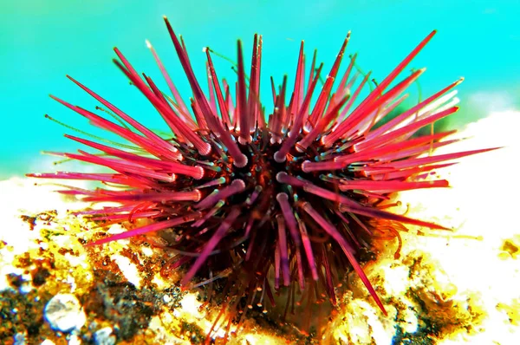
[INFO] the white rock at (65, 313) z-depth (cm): 7.5
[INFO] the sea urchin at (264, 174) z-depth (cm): 8.5
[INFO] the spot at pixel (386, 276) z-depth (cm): 9.2
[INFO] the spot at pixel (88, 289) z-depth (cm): 7.8
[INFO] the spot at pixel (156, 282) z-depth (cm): 8.8
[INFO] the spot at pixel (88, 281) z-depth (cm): 8.0
